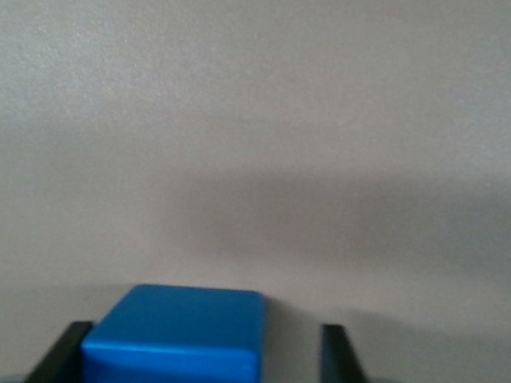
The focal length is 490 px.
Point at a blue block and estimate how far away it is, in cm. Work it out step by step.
Location: (172, 360)
Endpoints: (84, 376), (259, 378)
Size in pixels = sqrt((259 - 84)**2 + (378 - 376)**2) = 175 px
Actual size ~ 4.7 cm
Distance from the camera = focal length * actual size / size in pixels = 490 * 4.7 / 175 = 13.2 cm
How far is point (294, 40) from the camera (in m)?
0.166
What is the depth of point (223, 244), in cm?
17.3
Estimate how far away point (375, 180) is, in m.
0.168
